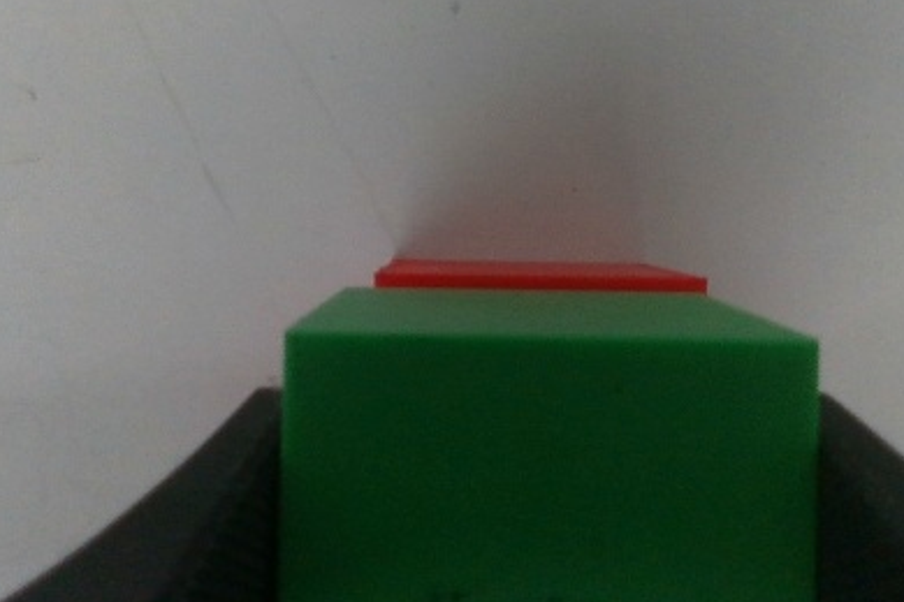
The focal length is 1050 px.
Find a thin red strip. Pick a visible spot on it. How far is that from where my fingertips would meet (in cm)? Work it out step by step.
Where the fingertips would meet: at (531, 480), depth ~ 11.9 cm
Thin red strip: at (541, 274), depth ~ 18.8 cm
Forward = object depth - fingertip depth = 18.8 - 11.9 = 6.9 cm
Right of the fingertips ~ 0.6 cm
Down from the fingertips ~ -1.8 cm
Straight-line distance = sqrt(forward**2 + right**2 + down**2) = sqrt(6.9**2 + 0.6**2 + (-1.8)**2) = 7.2 cm
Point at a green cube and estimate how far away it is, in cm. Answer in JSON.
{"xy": [548, 459], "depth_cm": 10.0}
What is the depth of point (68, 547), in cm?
19.8
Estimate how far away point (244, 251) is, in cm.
19.7
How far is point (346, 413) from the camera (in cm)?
10.2
